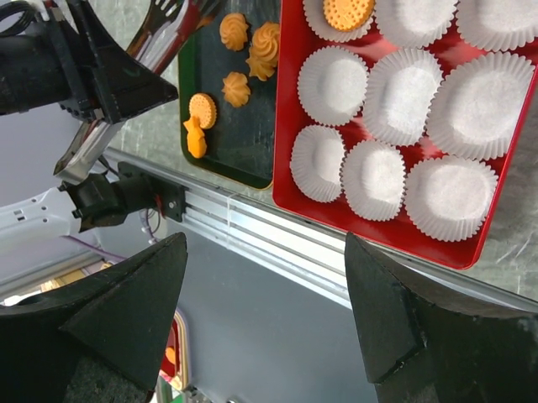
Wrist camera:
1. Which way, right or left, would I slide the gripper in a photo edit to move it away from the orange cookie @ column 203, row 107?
Right
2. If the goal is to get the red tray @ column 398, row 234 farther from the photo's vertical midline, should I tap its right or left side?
Left
